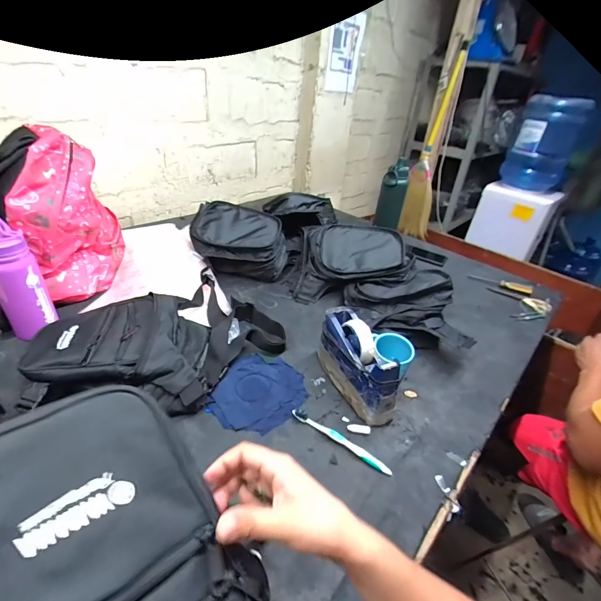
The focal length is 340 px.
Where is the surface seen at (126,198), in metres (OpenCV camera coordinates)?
(-0.610, -0.358, 1.165)

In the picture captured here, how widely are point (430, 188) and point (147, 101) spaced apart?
137.2 cm

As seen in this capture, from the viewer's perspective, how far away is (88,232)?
2.438ft

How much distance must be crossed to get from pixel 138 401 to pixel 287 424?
1.183 ft

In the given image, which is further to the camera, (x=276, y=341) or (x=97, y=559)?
(x=276, y=341)

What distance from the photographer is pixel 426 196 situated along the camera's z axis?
1.791m

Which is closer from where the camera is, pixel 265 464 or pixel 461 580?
pixel 265 464

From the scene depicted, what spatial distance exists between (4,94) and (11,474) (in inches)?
42.45

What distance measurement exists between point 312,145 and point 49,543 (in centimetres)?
161.2

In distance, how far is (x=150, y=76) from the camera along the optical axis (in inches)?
41.45

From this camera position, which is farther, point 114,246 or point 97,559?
point 114,246

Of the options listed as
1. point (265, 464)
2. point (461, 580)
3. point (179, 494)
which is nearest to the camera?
point (179, 494)

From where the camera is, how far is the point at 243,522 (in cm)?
25.2

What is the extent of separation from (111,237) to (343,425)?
69.1 cm

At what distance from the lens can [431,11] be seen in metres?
1.798

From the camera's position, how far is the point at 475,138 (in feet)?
6.360

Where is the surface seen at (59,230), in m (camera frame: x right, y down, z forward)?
(-0.482, -0.140, 0.666)

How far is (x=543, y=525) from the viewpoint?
1186 mm

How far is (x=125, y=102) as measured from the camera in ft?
3.414

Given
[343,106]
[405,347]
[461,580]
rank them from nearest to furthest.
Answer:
[405,347] < [461,580] < [343,106]

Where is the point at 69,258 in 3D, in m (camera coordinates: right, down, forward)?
(-0.524, -0.096, 0.756)

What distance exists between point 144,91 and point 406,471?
4.141 feet

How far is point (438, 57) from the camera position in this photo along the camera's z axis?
6.237 feet
